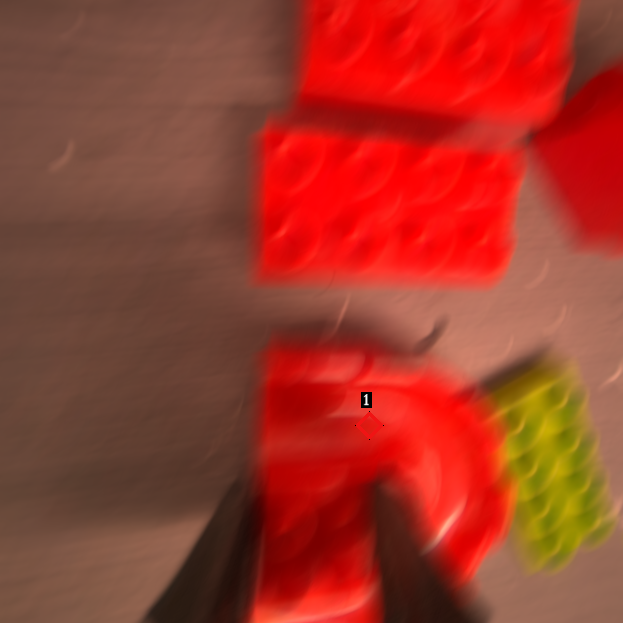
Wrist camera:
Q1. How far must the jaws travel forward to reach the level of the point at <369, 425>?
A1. Approximately 0.8 centimeters.

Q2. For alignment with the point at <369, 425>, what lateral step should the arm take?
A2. 1.7 centimeters right.

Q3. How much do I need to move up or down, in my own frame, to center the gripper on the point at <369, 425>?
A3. 1.7 centimeters up.

